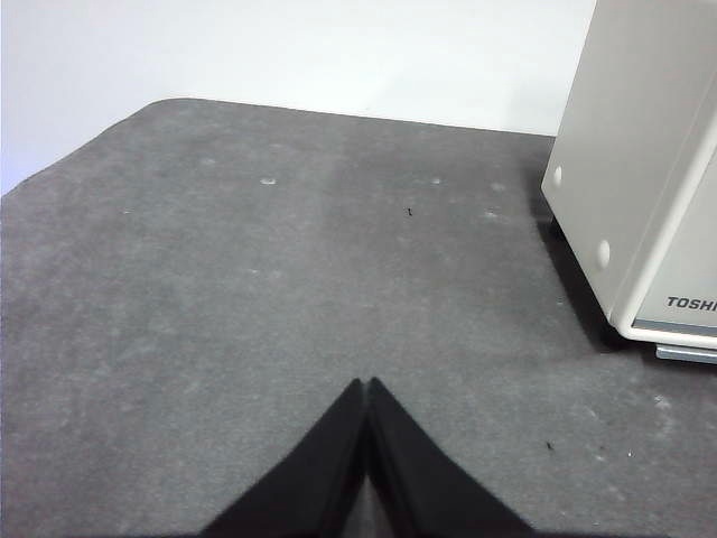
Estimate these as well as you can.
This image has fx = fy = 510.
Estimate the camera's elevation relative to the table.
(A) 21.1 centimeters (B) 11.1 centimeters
(A)
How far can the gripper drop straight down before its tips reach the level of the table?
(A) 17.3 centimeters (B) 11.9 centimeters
(B)
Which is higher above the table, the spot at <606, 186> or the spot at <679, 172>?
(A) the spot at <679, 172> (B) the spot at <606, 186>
(A)
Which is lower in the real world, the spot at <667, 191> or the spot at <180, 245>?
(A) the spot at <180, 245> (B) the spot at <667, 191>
(A)
